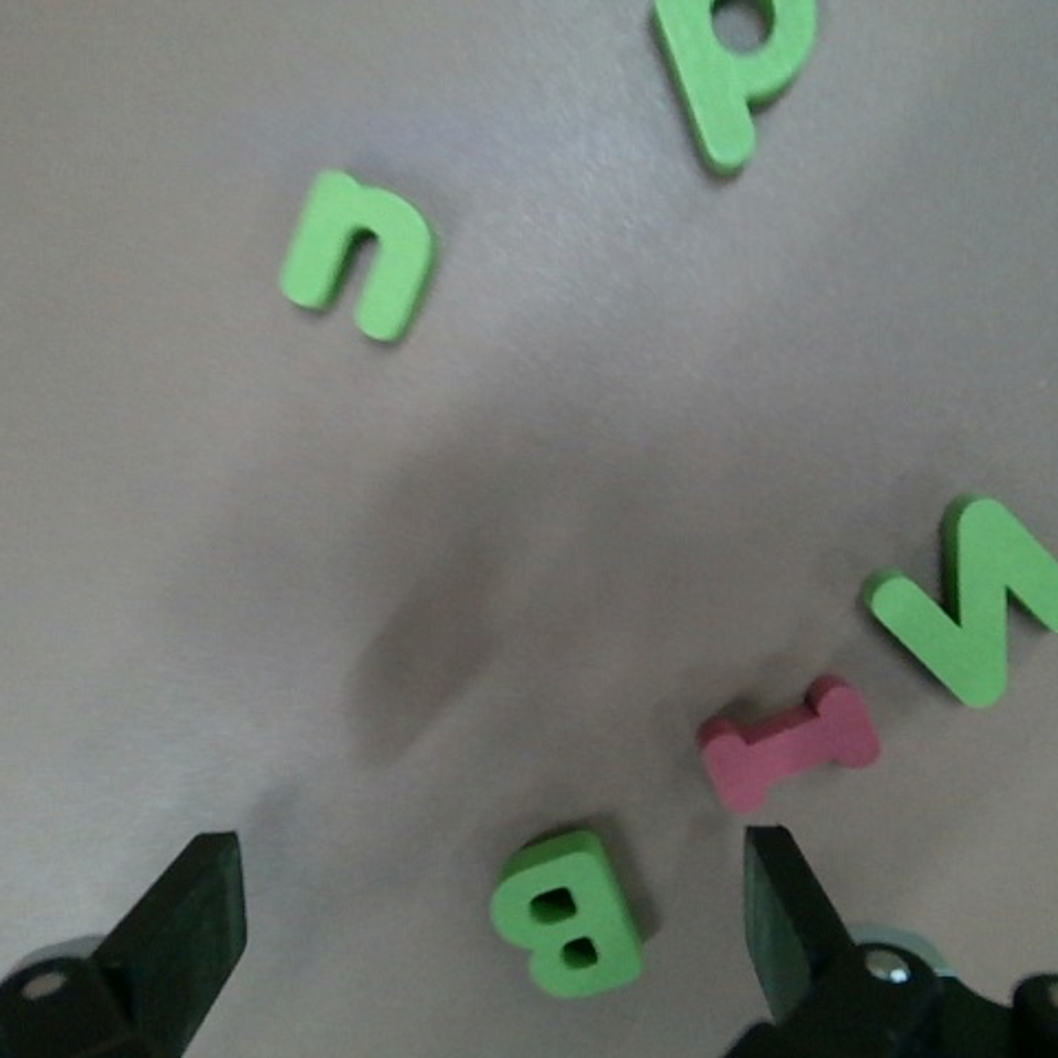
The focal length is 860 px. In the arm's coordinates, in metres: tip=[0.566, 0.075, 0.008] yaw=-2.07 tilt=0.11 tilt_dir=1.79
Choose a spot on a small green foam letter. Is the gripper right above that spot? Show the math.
Small green foam letter: at (342, 210)
Spot straight below the gripper: (502, 810)
Error right in the image ≈ -0.024 m
Error up in the image ≈ 0.117 m
Image right, in the arm's axes = (cos(yaw), sin(yaw)) = (cos(-2.07), sin(-2.07)) = (-0.479, -0.878)
Image up, in the arm's axes = (-sin(yaw), cos(yaw)) = (0.878, -0.479)
Move = error right × image right + error up × image up = -0.024 × (-0.479, -0.878) + 0.117 × (0.878, -0.479) = (0.114, -0.035) m
Goal = tip + move = (0.566, 0.075) + (0.114, -0.035) = (0.680, 0.040) m
Distance to move = √(0.114² + (-0.035)²) = 0.119 m
Lined up (within 0.02 m)? 0.119 ≥ 0.02, so no
